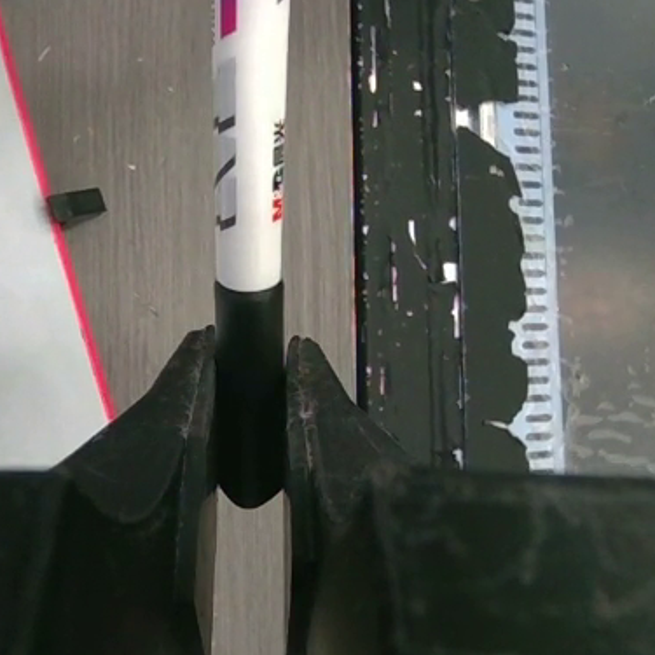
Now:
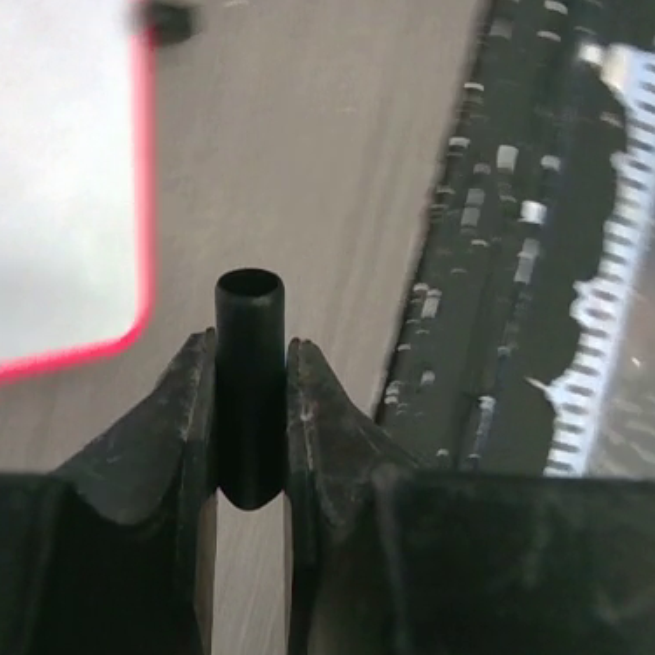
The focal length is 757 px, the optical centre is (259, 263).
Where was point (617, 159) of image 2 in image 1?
[514, 203]
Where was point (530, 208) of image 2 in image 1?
[448, 269]
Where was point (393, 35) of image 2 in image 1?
[282, 153]
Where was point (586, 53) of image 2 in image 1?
[458, 119]
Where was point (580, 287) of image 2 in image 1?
[513, 326]
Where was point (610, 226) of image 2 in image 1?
[525, 264]
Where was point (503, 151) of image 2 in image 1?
[411, 226]
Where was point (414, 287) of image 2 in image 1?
[363, 371]
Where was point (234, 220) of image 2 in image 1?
hidden
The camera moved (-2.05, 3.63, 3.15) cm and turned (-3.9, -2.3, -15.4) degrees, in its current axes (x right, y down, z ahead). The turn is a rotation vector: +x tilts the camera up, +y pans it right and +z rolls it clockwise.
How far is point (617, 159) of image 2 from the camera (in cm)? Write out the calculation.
Match in image 1: (514, 203)
Lens distortion: small
Corrected for the turn = (514, 203) rotated by (3.9, 2.3, 15.4) degrees = (563, 226)
Parallax in y = 226 - 159 = 67 px
Pixels from centre = 226 - 263 = -37 px
Depth = (focal length * move down - pixels from centre * move ahead) / parallax = (757 * 3.63 - (-37) * 3.15) / 67 = (2747.91 - (-116.55)) / 67 = 2864.46 / 67 = 42.8 cm
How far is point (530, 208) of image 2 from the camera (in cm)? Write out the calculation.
Match in image 1: (448, 269)
Lens distortion: small
Corrected for the turn = (448, 269) rotated by (3.9, 2.3, 15.4) degrees = (479, 272)
Parallax in y = 272 - 208 = 64 px
Pixels from centre = 272 - 263 = 9 px
Depth = (focal length * move down - pixels from centre * move ahead) / parallax = (757 * 3.63 - 9 * 3.15) / 64 = (2747.91 - 28.35) / 64 = 2719.56 / 64 = 42.5 cm
